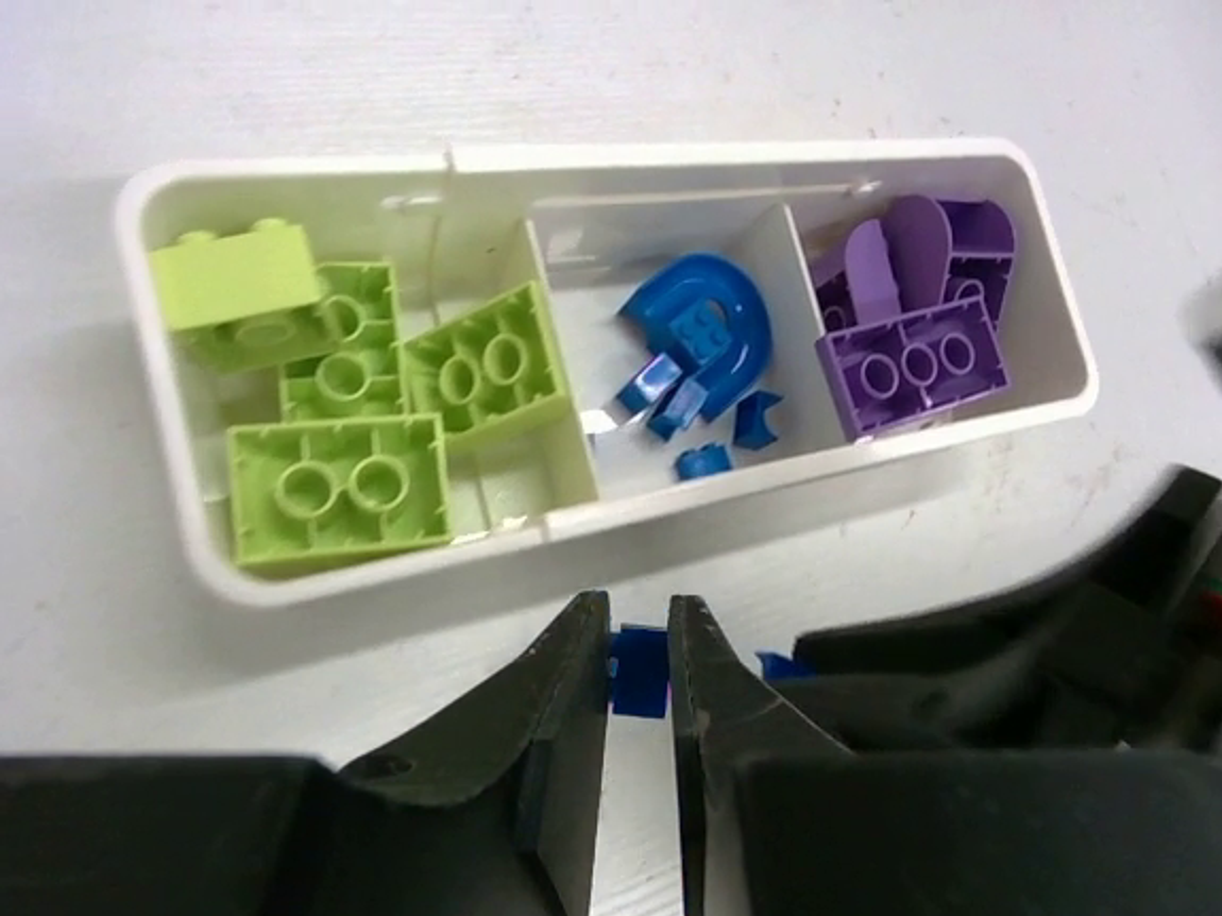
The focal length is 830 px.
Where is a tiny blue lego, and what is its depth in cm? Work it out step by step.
Pixel: (640, 668)
Edge pixels: (638, 625), (638, 717)
Apparent size = 717 − 625 = 92 px
Physical size ≈ 1.6 cm
Distance from the camera = focal length × physical size / apparent size = 830 × 1.6 / 92 = 14.4 cm
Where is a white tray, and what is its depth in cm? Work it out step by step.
Pixel: (470, 224)
Edge pixels: (577, 147), (646, 519)
Apparent size = √((646 − 577)² + (519 − 147)²) = 378 px
Physical size ≈ 9.8 cm
Distance from the camera = focal length × physical size / apparent size = 830 × 9.8 / 378 = 21.5 cm
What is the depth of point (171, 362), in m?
0.171
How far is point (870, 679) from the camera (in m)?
0.194
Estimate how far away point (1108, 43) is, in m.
0.419
